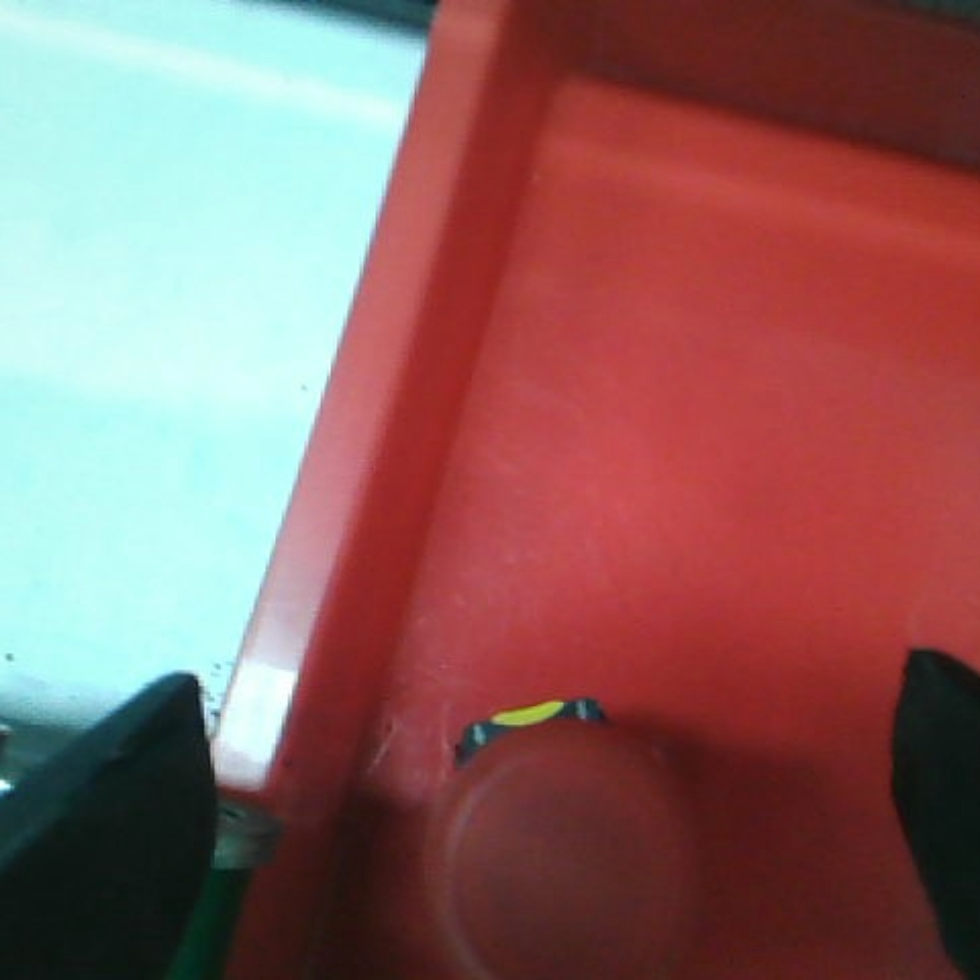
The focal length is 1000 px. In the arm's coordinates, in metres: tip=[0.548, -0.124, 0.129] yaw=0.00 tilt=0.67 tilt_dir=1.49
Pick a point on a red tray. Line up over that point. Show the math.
Red tray: pixel (727, 403)
Where the gripper would land: (564, 747)
Offset right in the picture ≈ 0.043 m
Offset up in the picture ≈ 0.076 m
Picture right, in the arm's axes = (cos(yaw), sin(yaw)) = (cos(0.00), sin(0.00)) = (1.000, 0.000)
Picture up, in the arm's axes = (-sin(yaw), cos(yaw)) = (0.000, 1.000)
Move = offset right * picture right + offset up * picture up = 0.043 * (1.000, 0.000) + 0.076 * (0.000, 1.000) = (0.043, 0.076) m
Goal = tip + move = (0.548, -0.124) + (0.043, 0.076) = (0.591, -0.048) m
Distance to move = sqrt(0.043^2 + 0.076^2) = 0.087 m
Lined up before moving (within 0.02 m)? 0.087 >= 0.02, so no
